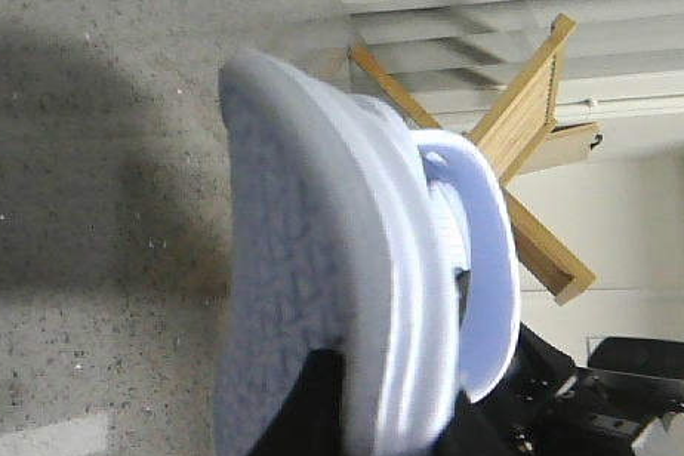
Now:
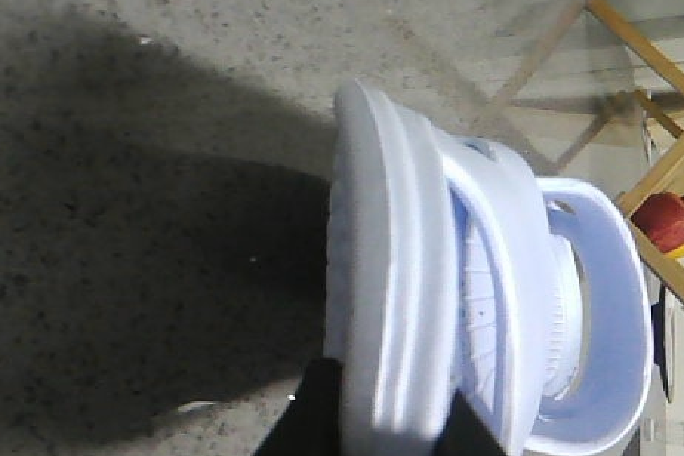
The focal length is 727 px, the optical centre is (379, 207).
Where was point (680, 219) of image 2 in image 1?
hidden
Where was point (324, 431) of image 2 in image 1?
on the gripper
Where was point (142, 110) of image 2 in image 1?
out of view
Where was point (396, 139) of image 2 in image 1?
moved
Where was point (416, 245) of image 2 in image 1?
moved
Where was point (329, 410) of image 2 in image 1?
on the gripper
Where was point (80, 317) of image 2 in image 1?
out of view
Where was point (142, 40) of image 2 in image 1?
out of view
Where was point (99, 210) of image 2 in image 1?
out of view
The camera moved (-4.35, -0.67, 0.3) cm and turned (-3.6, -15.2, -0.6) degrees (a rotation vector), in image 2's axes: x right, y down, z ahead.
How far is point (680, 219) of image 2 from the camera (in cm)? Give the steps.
In image 1: hidden, so can't triangulate
Depth by eye ≈ 88.7 cm
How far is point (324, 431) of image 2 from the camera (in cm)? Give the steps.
In image 1: it moves with the camera, so can't triangulate
Depth by eye ≈ 8.9 cm
